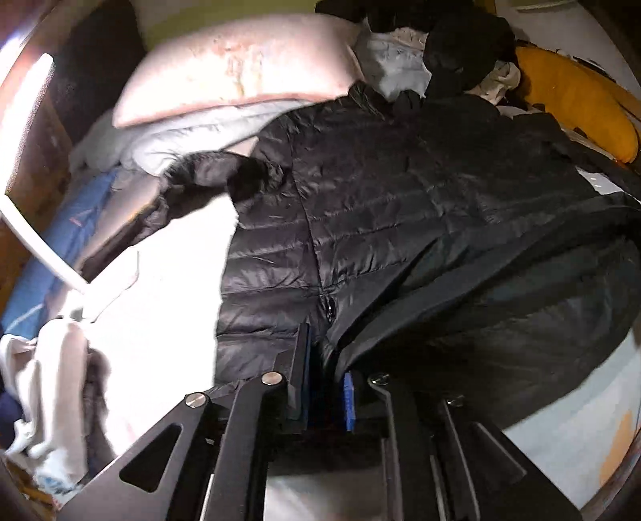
### Checking: how far is the pink pillow at <240, 68> from my camera right now? Tell me briefly.
Estimated at 43.4 centimetres.

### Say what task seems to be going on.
The gripper seems to be handling a piece of clothing, perhaps to fold or tidy it.

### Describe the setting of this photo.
It looks like a cluttered indoor space, probably a bed, covered with fabrics and clothes.

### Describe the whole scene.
A black quilted jacket is spread out in front of a black gripper, with a pale pink pillow behind it. Other clothes and fabrics are piled around, including white cloth at the lower left, something blue at the left and something mustard yellow at the upper right. A bright white light glows at the left edge.

### How much depth separates the point at <172, 289> from the surface at <150, 157>? Tell me briefly.
Close to 28.1 centimetres.

### how far away is the point at <172, 289> from the pink pillow at <240, 68>
Answer in a sentence.
I'd say 53.6 centimetres.

